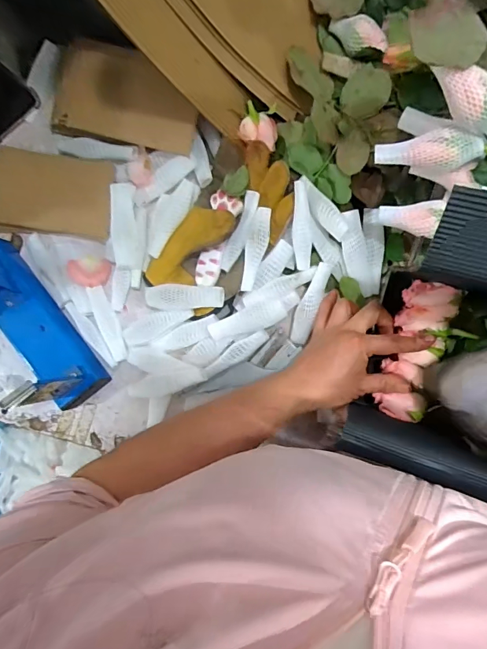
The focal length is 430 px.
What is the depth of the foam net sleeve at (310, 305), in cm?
46.7
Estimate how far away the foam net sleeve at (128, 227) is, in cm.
48.0
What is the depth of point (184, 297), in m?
0.470
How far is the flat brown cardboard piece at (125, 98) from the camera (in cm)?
45.2
